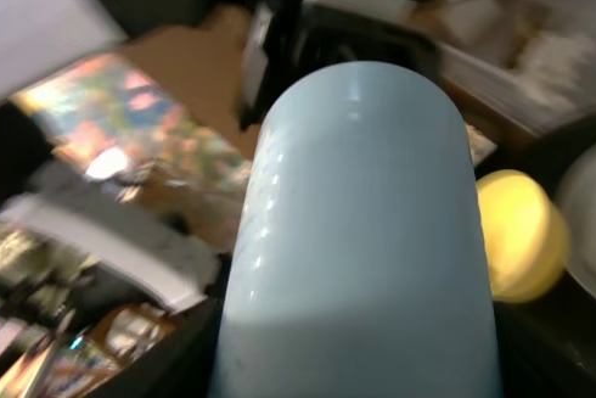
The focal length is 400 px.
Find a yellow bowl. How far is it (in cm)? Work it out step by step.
Location: (523, 223)
Edge pixels: (516, 172), (534, 297)
Span in the image = sqrt((534 - 516)**2 + (297 - 172)**2) = 126 px
True span ~ 11.3 cm
Depth = focal length * true span / span in the image = 400 * 11.3 / 126 = 35.9 cm
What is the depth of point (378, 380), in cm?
6.4
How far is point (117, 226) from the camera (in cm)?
37.9
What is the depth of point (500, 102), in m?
0.557
